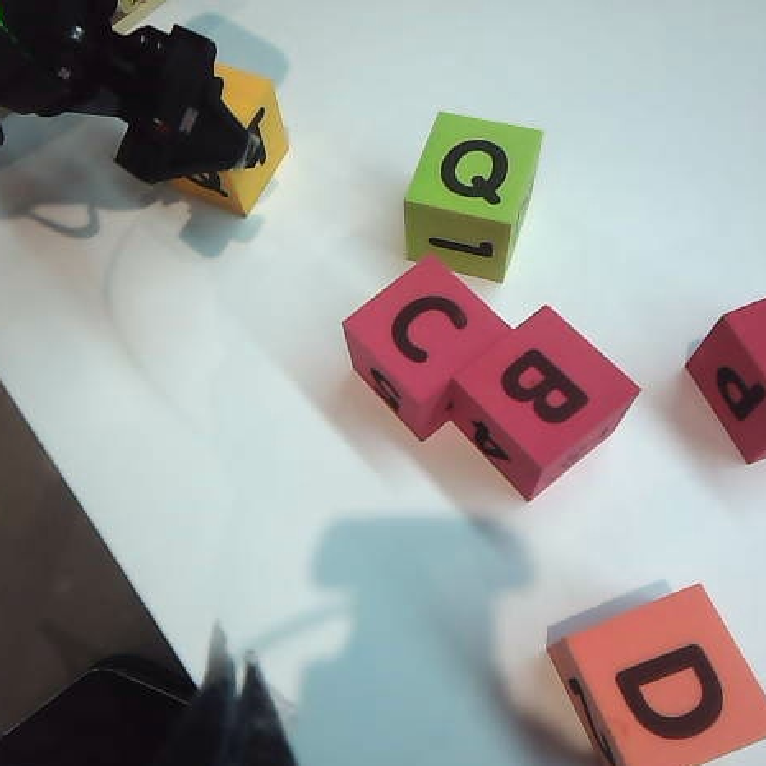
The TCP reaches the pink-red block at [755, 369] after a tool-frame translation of 17.6 cm to the right, 6.1 cm down and 19.1 cm forward.
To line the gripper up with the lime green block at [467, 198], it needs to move 7.5 cm to the right.
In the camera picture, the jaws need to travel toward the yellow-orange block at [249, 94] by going up.
